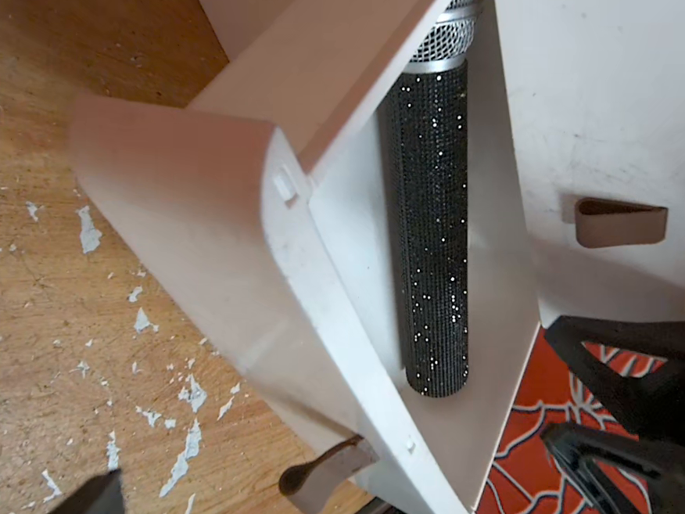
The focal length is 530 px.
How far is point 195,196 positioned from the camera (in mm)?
120

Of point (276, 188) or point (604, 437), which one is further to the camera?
point (604, 437)

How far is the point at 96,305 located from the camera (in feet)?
0.820

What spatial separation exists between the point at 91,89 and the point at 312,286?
0.509ft

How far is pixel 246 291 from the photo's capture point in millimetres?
143

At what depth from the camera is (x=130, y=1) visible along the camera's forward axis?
23.0 cm

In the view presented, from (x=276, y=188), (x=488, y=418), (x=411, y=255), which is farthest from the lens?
(x=488, y=418)

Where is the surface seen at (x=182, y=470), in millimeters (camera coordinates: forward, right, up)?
(315, -88, -110)

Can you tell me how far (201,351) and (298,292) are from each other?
0.199 metres

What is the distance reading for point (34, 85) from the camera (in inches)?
8.13

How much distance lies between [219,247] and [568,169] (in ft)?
0.529

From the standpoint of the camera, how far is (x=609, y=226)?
22.5 cm

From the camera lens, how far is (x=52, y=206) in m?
0.224

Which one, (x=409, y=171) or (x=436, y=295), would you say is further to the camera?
(x=436, y=295)

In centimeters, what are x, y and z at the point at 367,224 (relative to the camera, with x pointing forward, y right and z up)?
(27.6, 1.4, 1.7)

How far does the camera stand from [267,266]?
12.1 centimetres

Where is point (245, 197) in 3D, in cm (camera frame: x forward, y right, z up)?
(11.1, -2.0, 1.2)

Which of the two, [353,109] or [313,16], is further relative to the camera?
[313,16]

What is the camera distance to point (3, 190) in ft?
0.680

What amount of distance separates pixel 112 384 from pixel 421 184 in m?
0.172

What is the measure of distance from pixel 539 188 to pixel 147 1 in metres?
0.197

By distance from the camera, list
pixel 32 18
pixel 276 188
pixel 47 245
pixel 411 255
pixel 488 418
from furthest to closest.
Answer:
pixel 488 418, pixel 411 255, pixel 47 245, pixel 32 18, pixel 276 188

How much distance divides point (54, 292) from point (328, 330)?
5.87 inches
